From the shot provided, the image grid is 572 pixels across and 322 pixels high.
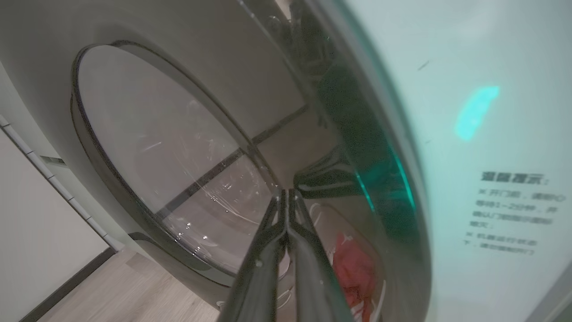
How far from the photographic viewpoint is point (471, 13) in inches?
2.97

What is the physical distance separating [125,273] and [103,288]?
8.8cm

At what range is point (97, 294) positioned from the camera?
80.3 centimetres

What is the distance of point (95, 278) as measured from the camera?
87.3 centimetres

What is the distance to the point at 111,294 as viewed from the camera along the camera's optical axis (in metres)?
0.786

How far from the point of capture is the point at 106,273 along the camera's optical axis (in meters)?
0.883

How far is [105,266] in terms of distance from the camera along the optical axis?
92.1 centimetres

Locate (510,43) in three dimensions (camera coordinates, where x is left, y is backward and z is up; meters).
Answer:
(-0.083, -0.076, 0.051)

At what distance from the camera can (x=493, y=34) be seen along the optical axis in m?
0.077

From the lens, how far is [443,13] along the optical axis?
79 millimetres

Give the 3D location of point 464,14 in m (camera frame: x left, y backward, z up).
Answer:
(-0.065, -0.076, 0.061)

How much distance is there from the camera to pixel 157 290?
2.484ft

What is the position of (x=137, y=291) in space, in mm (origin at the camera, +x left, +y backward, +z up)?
(536, -769, -403)
